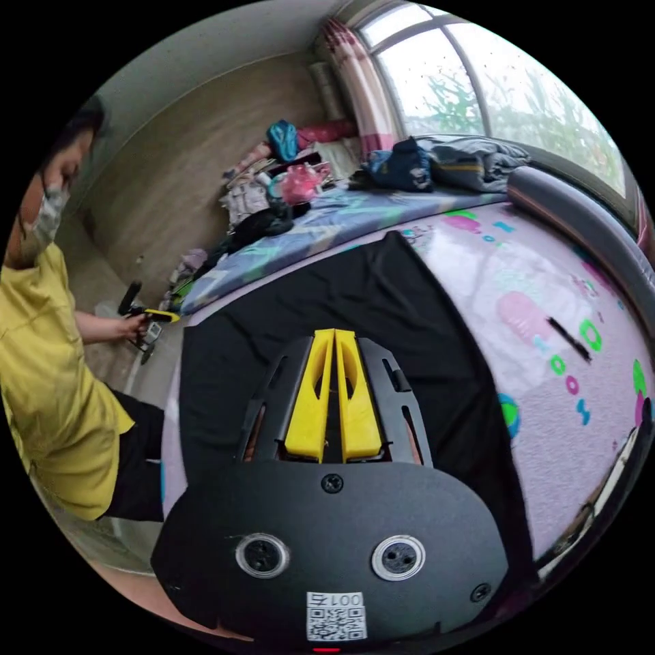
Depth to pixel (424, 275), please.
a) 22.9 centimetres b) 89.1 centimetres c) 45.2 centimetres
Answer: c)
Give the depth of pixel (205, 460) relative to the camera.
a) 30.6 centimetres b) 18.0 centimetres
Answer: a)
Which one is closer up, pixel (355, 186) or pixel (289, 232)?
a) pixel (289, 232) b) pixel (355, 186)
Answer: a)
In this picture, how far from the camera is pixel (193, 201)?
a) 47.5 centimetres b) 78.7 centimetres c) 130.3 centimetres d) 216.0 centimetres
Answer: d)
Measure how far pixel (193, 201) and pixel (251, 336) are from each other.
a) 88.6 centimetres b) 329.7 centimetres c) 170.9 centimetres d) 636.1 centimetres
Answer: b)
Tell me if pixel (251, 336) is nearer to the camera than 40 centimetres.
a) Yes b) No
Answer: b)
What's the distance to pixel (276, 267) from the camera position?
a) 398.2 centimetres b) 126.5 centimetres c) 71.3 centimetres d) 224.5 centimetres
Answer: c)
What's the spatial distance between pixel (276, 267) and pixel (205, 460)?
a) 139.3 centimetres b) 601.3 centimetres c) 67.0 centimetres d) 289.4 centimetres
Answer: c)
